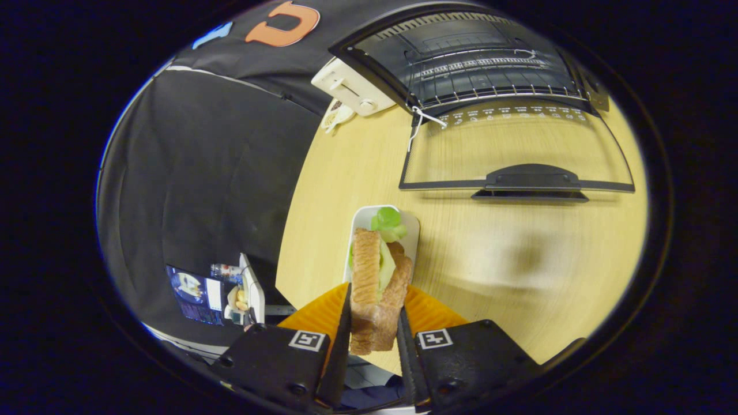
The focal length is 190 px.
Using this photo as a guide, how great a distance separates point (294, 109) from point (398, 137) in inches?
30.11

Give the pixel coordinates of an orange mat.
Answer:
(429, 312)

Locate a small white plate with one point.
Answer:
(410,233)

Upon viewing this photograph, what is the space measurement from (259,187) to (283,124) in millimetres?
375

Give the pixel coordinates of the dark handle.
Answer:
(531, 178)

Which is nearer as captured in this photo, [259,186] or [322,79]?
[322,79]

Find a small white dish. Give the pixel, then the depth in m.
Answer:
(336, 117), 0.393 m

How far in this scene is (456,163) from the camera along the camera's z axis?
0.175 m

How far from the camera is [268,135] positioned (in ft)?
2.337

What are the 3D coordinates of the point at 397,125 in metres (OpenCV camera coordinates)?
(0.037, -0.155, 0.256)

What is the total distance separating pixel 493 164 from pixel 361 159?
7.88 inches

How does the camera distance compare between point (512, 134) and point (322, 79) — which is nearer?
point (512, 134)

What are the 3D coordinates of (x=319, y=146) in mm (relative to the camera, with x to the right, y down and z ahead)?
(-134, -197, 428)

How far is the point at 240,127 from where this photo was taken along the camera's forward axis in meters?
0.613

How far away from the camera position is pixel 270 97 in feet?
1.986

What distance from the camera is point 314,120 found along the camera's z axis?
79.3 centimetres

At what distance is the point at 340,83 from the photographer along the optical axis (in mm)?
212

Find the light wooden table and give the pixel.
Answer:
[519,271]

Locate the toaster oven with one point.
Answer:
(473, 57)

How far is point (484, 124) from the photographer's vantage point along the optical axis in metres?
0.161

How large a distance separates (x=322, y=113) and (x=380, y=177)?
77.1cm

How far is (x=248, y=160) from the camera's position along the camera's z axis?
718mm

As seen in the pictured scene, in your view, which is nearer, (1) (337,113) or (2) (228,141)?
(1) (337,113)
